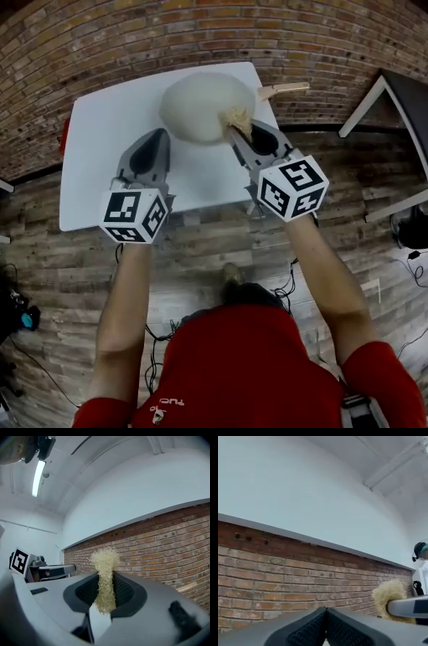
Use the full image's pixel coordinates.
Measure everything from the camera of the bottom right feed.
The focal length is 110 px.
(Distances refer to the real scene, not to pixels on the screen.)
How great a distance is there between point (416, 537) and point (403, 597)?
10.841 feet

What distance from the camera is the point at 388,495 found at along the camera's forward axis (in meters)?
2.463

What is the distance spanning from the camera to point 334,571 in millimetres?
944

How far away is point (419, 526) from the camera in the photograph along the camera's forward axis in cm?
242.0

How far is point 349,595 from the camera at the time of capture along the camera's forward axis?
93.6 centimetres

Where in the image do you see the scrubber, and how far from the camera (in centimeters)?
[389, 597], 14.2 centimeters

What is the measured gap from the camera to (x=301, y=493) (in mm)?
901

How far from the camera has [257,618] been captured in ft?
1.641

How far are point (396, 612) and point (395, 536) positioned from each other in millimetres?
2103

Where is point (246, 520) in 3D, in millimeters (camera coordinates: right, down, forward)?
(-453, -132, 580)

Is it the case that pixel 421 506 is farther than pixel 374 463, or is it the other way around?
pixel 421 506

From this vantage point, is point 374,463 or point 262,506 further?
point 374,463

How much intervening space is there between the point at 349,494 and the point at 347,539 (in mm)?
706

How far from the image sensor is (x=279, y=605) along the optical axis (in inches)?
23.62

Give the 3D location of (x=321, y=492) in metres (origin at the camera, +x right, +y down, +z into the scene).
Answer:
(-0.011, -0.479, 1.056)

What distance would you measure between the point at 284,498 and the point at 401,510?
3386 millimetres

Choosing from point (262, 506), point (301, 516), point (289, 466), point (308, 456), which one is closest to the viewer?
point (262, 506)

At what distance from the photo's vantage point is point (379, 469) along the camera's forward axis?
1.674 m
